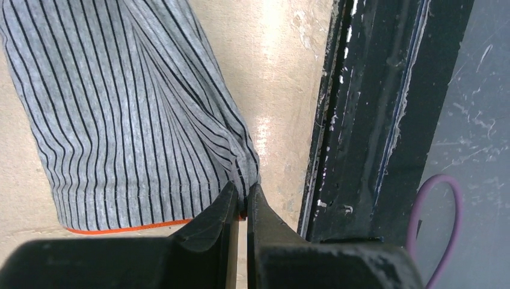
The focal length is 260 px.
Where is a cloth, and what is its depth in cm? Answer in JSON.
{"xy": [132, 115], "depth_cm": 17.0}
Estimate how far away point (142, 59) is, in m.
0.162
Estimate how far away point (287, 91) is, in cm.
20.3
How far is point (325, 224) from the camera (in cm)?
24.6
